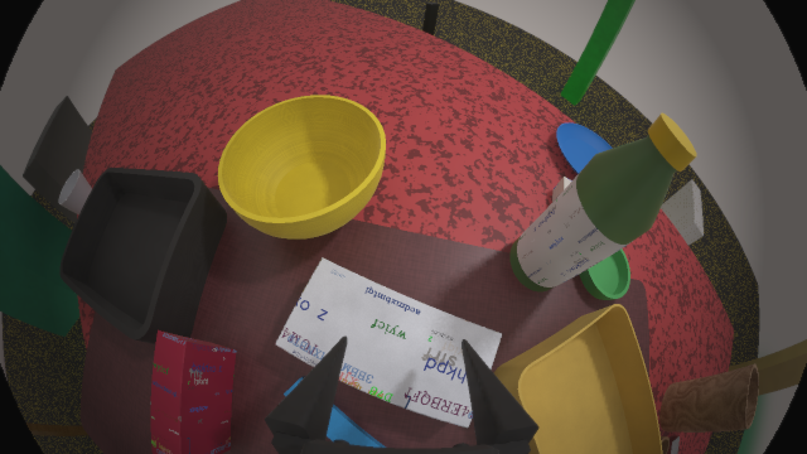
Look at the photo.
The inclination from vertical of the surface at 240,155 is 8 deg.
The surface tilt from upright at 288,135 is 25 deg.
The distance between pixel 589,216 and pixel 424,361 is 13.4 centimeters.
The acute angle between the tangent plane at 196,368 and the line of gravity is 0 deg.
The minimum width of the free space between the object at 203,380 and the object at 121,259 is 2.3 centimeters.
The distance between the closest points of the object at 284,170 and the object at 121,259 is 2.6 centimeters.
